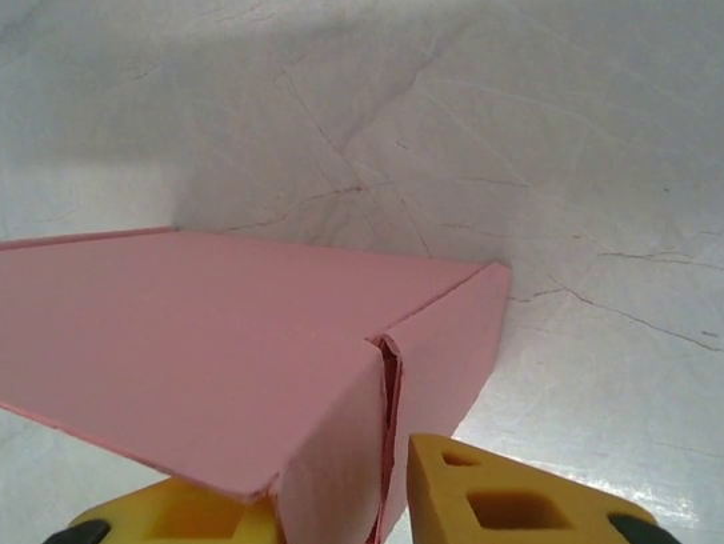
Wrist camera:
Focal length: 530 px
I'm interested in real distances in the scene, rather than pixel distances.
Please determine how far apart the spot at pixel (66, 51) and the spot at pixel (288, 184) are. A rough figure will do.

15cm.

Say whether the spot at pixel (551, 475) sits closer to the lens than the spot at pixel (482, 274) does.

Yep.

Could you figure out which of the spot at pixel (548, 239) and the spot at pixel (288, 184) is farther away?

The spot at pixel (288, 184).

How far apart, point to point, are the spot at pixel (608, 344) and the spot at pixel (482, 274)? A rough figure will do.

5cm.

Q: distance between the spot at pixel (511, 436) and the spot at pixel (548, 239)? A rough figure will do.

7cm.

Could you estimate how far the spot at pixel (66, 51) is from the camera? A rough figure will do.

26cm.

